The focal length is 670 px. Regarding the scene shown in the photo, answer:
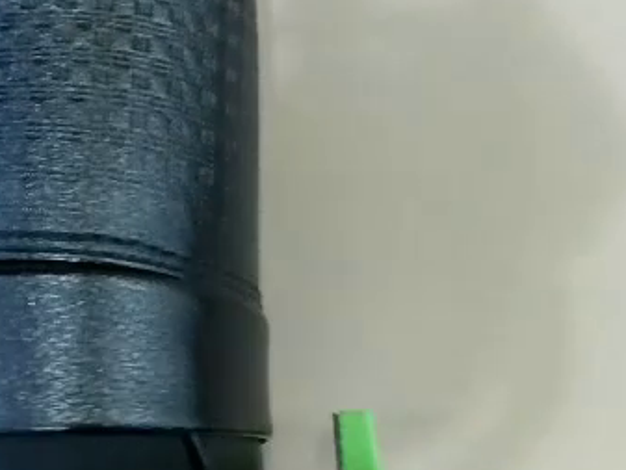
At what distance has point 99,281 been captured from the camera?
89 millimetres

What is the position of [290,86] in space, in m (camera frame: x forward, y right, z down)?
(0.157, -0.005, -0.035)

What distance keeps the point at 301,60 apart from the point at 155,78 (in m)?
0.064

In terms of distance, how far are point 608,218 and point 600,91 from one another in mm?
36

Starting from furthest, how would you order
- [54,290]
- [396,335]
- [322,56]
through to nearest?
[396,335] → [322,56] → [54,290]

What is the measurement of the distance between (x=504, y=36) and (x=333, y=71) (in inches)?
1.67

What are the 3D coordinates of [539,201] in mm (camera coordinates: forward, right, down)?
(172, 60, -9)

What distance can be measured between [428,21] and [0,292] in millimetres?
113

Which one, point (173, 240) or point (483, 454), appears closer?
point (173, 240)

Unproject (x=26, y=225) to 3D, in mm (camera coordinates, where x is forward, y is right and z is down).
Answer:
(87, -39, -2)

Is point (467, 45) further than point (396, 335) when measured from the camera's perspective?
No

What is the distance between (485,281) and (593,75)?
0.205 feet

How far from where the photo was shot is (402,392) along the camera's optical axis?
0.633ft

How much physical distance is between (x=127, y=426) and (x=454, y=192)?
109 mm

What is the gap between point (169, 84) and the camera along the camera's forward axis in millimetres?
98

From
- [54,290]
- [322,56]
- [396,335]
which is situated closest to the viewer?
[54,290]

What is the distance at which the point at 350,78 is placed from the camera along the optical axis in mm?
157

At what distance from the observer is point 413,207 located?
0.560 ft

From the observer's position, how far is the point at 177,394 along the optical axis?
9.2 centimetres

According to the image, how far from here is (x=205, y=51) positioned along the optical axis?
103 mm

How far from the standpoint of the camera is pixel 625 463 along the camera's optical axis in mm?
212

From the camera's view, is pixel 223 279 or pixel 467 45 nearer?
pixel 223 279

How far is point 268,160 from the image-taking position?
0.163m
